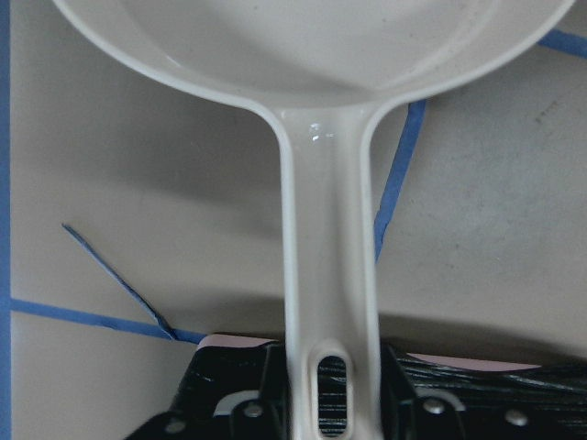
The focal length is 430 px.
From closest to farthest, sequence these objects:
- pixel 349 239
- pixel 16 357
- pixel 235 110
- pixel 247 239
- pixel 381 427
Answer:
pixel 381 427 → pixel 349 239 → pixel 235 110 → pixel 247 239 → pixel 16 357

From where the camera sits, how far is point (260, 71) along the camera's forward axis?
0.617 feet

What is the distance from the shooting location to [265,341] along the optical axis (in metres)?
0.293

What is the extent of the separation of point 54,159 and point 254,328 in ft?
0.546

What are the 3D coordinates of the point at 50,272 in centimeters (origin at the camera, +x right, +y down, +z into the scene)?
(-16.2, 3.4, 28.0)

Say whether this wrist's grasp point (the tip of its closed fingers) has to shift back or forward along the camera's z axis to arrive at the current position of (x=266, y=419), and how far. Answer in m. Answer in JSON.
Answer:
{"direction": "back", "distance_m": 0.052}

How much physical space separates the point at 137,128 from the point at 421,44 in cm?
16.3

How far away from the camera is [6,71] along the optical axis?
238mm

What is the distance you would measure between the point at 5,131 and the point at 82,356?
0.159 meters

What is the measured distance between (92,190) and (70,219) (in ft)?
0.084

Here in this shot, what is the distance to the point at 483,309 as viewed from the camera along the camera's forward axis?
0.969 ft

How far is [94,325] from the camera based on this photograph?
0.966 ft

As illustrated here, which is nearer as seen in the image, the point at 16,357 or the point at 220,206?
the point at 220,206

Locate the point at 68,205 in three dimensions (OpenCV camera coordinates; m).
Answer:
(-0.142, -0.010, 0.265)

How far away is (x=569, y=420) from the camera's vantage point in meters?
0.265

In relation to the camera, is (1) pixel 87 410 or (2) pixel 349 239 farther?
(1) pixel 87 410

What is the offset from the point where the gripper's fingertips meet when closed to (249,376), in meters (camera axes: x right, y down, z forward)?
(-0.040, 0.035, 0.094)

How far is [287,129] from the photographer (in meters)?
0.154

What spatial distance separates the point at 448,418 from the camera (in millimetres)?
103

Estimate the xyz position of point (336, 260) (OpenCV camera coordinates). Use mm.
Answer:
(14, 14, 151)

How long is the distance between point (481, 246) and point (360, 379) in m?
0.176

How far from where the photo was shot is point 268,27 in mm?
194

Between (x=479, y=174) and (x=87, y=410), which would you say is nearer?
(x=479, y=174)

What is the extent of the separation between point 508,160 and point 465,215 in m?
0.042

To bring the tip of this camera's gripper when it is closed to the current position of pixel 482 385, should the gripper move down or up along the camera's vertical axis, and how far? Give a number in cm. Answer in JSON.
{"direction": "down", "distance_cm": 4.8}

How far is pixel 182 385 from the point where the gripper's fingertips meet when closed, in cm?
12.2

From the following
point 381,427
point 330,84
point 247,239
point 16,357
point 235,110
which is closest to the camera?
point 381,427
